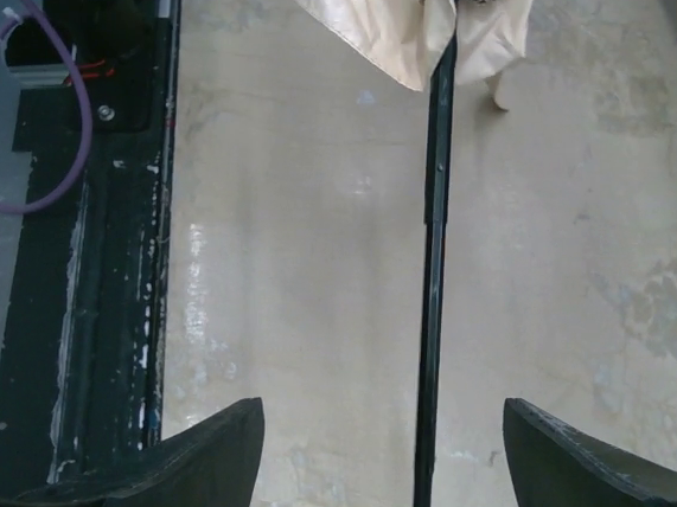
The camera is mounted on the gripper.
[request] From the tips of the fingers, how far is it to the beige fabric folding umbrella (centimetres)?
[reply] 14.7 centimeters
